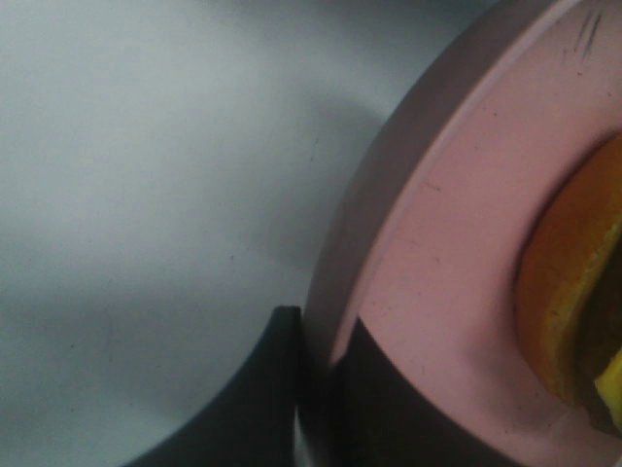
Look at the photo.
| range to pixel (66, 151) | 20.0 centimeters |
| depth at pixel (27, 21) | 18.3 centimeters |
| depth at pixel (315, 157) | 27.5 centimeters |
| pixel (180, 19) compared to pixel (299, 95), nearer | Pixel (180, 19) |
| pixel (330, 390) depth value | 9.5 centimeters |
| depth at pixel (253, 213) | 26.0 centimeters |
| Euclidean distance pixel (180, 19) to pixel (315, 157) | 10.0 centimeters |
